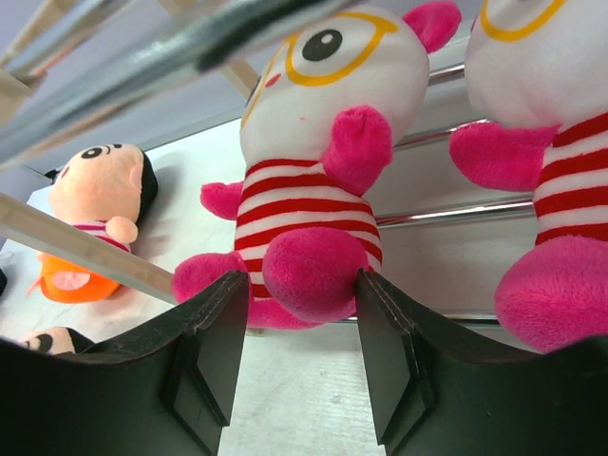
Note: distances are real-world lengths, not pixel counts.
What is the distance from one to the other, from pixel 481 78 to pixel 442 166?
0.269ft

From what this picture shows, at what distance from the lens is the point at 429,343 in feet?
0.24

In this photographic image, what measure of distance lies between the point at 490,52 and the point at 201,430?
17.6cm

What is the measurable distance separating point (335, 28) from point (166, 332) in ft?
0.55

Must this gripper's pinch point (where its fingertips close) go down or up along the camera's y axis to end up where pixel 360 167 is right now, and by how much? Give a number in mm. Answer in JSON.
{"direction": "up", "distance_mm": 45}

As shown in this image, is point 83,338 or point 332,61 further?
point 83,338

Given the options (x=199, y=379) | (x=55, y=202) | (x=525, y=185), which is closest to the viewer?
(x=199, y=379)

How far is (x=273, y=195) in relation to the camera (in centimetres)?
18.1

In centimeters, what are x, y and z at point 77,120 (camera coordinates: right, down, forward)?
(-4.8, -2.3, 7.9)

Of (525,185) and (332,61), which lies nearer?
(525,185)

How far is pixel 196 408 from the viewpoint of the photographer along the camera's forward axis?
86mm

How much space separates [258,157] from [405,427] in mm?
147

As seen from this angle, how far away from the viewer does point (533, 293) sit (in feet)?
0.35

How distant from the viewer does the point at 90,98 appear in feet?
0.24

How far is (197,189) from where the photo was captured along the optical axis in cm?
39.6

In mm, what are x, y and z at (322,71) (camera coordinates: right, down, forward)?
(10, -75, 180)

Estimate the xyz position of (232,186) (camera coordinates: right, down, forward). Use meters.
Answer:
(-0.040, -0.023, 0.217)

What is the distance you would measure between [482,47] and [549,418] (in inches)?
6.66

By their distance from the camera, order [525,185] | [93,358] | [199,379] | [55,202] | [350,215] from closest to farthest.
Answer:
[93,358], [199,379], [525,185], [350,215], [55,202]

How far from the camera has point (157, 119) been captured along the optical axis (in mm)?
498

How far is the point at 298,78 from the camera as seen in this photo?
0.18 metres

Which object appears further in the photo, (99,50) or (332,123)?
(99,50)

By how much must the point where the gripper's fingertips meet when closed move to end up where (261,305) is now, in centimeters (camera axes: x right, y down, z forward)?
(-1.6, 1.8, 2.4)

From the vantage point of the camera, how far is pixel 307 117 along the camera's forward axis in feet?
0.59

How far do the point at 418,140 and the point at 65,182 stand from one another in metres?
0.33

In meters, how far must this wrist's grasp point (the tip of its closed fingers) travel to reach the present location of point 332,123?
0.07

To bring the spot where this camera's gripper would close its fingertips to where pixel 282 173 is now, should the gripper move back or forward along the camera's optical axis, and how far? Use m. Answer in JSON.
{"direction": "forward", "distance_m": 0.033}
